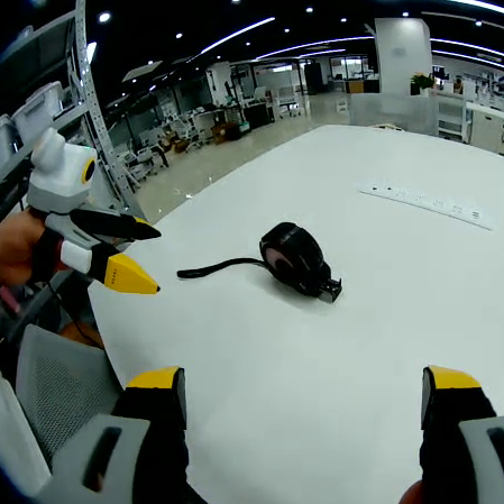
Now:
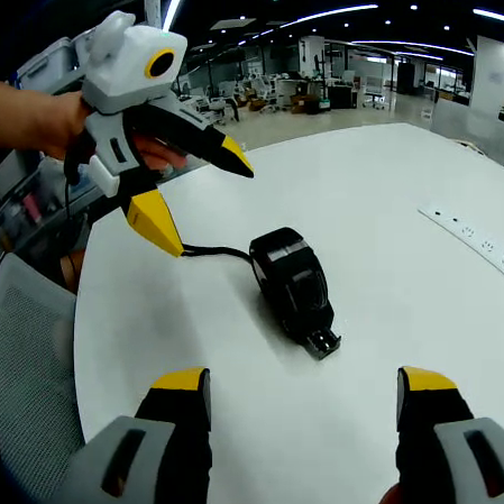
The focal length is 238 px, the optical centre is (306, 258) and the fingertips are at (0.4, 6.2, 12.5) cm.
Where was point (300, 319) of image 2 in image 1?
[312, 276]
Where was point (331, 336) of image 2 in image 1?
[334, 282]
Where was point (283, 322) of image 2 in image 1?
[300, 285]
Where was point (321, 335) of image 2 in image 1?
[326, 285]
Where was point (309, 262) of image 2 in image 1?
[307, 236]
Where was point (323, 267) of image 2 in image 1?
[315, 238]
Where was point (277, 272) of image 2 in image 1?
[291, 248]
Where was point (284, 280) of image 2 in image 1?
[296, 252]
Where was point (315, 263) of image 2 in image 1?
[310, 236]
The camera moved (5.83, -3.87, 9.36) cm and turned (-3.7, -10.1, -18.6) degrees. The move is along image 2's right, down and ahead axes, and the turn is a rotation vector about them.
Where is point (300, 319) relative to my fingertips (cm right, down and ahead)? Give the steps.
Same point in image 1: (312, 276)
Lens distortion: small
With the camera's turn undone = (312, 276) rotated by (3.7, 10.1, 18.6) degrees = (350, 269)
Shift in x = 350 - 300 = 50 px
Pixels from centre = 350 - 306 = 44 px
Depth = (focal length × move right - pixels from centre × move ahead) / shift = (238 × 5.83 - 44 × 9.36) / 50 = (1387.54 - 411.84) / 50 = 975.7 / 50 = 19.5 cm
Right of the camera = (x - centre x) × depth / focal length = (300 - 306) × 19.5 / 238 = -0.5 cm
Down from the camera = (y - centre y) × depth / focal length = (319 - 258) × 19.5 / 238 = 5.0 cm
From the fingertips = (right, down, depth) - fingertips = (-0.5, 5.0, 19.5) - (0.4, 6.2, 12.5) = (-0.9, -1.2, 7.0) cm
Would the fingertips close on that exact spot? no
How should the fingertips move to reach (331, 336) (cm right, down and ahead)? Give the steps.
Same point in image 1: (334, 282)
Lens distortion: small
With the camera's turn undone = (334, 282) rotated by (3.7, 10.1, 18.6) degrees = (370, 282)
Shift in y = 282 - 336 = -54 px
Pixels from centre = 282 - 258 = 24 px
Depth = (focal length × move down - pixels from centre × move ahead) / shift = (238 × (-3.87) - 24 × 9.36) / (-54) = (-921.06 - 224.64) / (-54) = -1145.7 / (-54) = 21.2 cm
Right of the camera ≈ 2.4 cm
Down from the camera ≈ 7.2 cm
From the fingertips = (right, down, depth) - fingertips = (2.4, 7.2, 21.2) - (0.4, 6.2, 12.5) = (2.0, 1.0, 8.7) cm
Would the fingertips close on that exact spot? no
